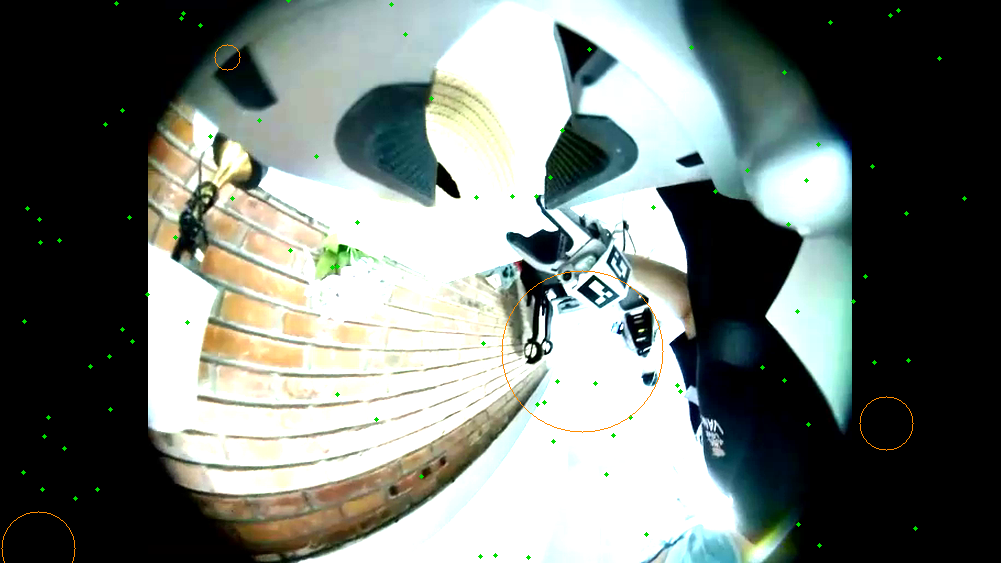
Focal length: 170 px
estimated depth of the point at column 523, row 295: 6.4 feet
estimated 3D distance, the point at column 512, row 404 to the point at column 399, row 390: 2.8 feet
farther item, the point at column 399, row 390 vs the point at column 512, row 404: the point at column 512, row 404
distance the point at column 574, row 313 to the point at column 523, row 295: 2.7 feet
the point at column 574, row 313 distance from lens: 7.1 feet
